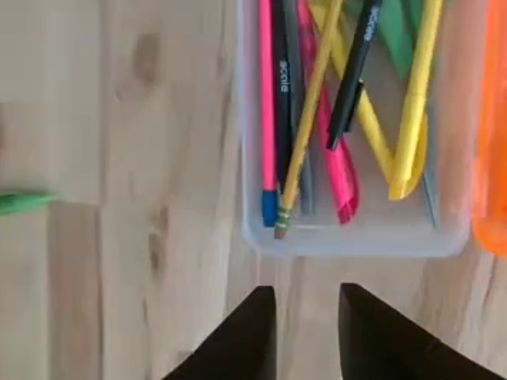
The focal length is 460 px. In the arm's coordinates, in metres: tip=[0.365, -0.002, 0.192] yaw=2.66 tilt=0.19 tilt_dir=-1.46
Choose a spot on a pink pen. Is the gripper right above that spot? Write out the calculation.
Pink pen: at (339, 159)
Where the gripper would land: (311, 191)
Gap right in the image ≈ 0.017 m
Gap up in the image ≈ 0.021 m
Image right, in the arm's axes = (cos(yaw), sin(yaw)) = (cos(2.66), sin(2.66)) = (-0.886, 0.463)
Image up, in the arm's axes = (-sin(yaw), cos(yaw)) = (-0.463, -0.886)
Move = gap right * image right + gap up * image up = 0.017 * (-0.886, 0.463) + 0.021 * (-0.463, -0.886) = (-0.025, -0.011) m
New position = tip + move = (0.365, -0.002) + (-0.025, -0.011) = (0.340, -0.013) m
Distance to move = sqrt((-0.025)^2 + (-0.011)^2) = 0.027 m
Lined up (within 0.02 m)? 0.027 >= 0.02, so no
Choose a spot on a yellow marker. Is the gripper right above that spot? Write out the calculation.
Yellow marker: at (417, 89)
Where the gripper would land: (311, 191)
Gap right in the image ≈ 0.062 m
Gap up in the image ≈ 0.063 m
Image right, in the arm's axes = (cos(yaw), sin(yaw)) = (cos(2.66), sin(2.66)) = (-0.886, 0.463)
Image up, in the arm's axes = (-sin(yaw), cos(yaw)) = (-0.463, -0.886)
Move = gap right * image right + gap up * image up = 0.062 * (-0.886, 0.463) + 0.063 * (-0.463, -0.886) = (-0.084, -0.027) m
New position = tip + move = (0.365, -0.002) + (-0.084, -0.027) = (0.281, -0.029) m
Distance to move = sqrt((-0.084)^2 + (-0.027)^2) = 0.088 m
Lined up (within 0.02 m)? 0.088 >= 0.02, so no
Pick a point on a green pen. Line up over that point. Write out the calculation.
Green pen: at (4, 203)
Where the gripper would land: (311, 191)
Gap right in the image ≈ -0.214 m
Gap up in the image ≈ -0.011 m
Image right, in the arm's axes = (cos(yaw), sin(yaw)) = (cos(2.66), sin(2.66)) = (-0.886, 0.463)
Image up, in the arm's axes = (-sin(yaw), cos(yaw)) = (-0.463, -0.886)
Move = gap right * image right + gap up * image up = -0.214 * (-0.886, 0.463) + (-0.011) * (-0.463, -0.886) = (0.195, -0.089) m
New position = tip + move = (0.365, -0.002) + (0.195, -0.089) = (0.560, -0.091) m
Distance to move = sqrt(0.195^2 + (-0.089)^2) = 0.214 m
Lined up to begin with (within 0.02 m)? 0.214 >= 0.02, so no
